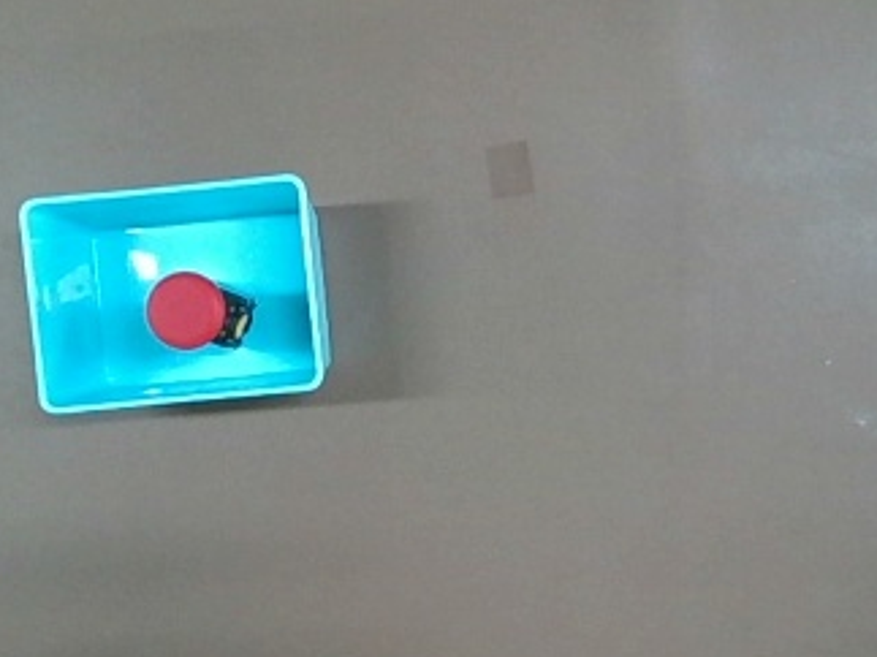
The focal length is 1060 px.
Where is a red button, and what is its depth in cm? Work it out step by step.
Position in the image: (185, 305)
Endpoints: (158, 283), (212, 337)
Size in the image = sqrt((212 - 158)^2 + (337 - 283)^2) = 76 px
Physical size: about 3.8 cm
Depth = focal length * physical size / size in the image = 1060 * 3.8 / 76 = 53.0 cm
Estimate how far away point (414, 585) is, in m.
0.609
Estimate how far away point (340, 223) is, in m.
0.596
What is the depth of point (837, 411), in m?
0.603
